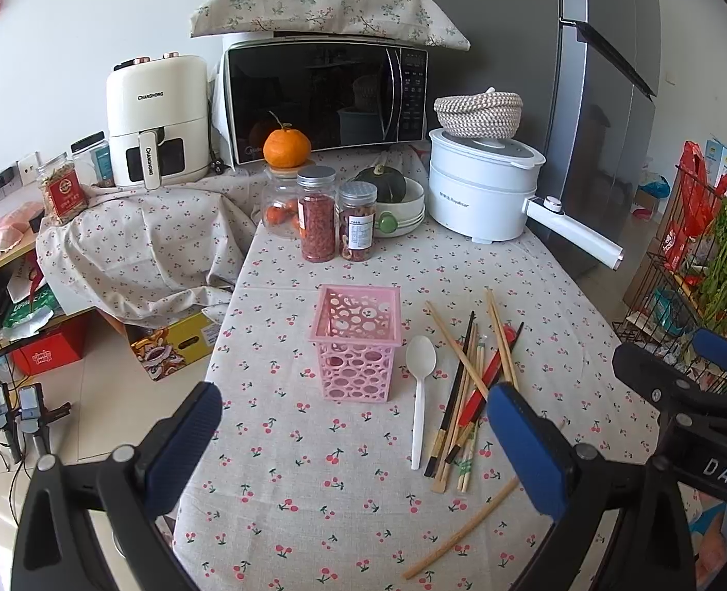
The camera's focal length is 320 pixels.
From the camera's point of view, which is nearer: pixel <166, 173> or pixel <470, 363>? Pixel <470, 363>
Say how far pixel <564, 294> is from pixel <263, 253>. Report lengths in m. About 0.531 m
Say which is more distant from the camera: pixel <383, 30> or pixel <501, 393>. Pixel <383, 30>
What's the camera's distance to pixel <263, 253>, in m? About 0.529 m
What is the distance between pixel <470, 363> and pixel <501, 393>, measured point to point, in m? About 0.277 m
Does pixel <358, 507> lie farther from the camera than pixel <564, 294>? No
